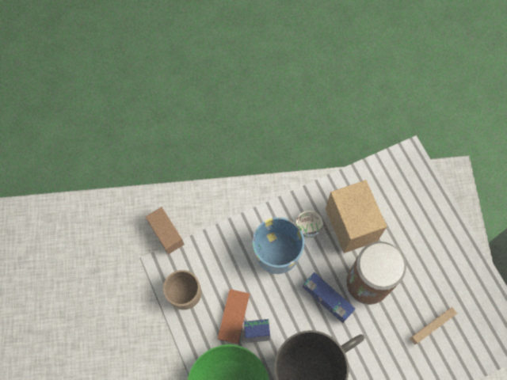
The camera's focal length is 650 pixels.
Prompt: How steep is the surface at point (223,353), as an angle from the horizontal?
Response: 56 deg.

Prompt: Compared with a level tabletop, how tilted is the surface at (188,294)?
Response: 0 deg.

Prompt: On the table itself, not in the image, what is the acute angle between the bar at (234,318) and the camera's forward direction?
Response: 14 deg.

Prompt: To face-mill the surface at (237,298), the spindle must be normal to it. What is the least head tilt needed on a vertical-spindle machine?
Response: 0 deg.

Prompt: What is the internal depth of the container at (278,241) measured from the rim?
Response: 5.7 centimetres.

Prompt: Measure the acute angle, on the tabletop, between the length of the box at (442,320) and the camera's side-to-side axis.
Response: 35 deg.

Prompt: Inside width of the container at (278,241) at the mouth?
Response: 6.9 centimetres.

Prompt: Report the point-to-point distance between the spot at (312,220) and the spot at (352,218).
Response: 9.6 centimetres.

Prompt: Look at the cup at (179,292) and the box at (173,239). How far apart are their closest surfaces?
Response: 3.8 centimetres.

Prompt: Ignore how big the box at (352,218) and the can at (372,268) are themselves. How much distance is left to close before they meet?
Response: 2.1 centimetres.

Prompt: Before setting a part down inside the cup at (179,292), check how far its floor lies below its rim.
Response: 3.6 centimetres.

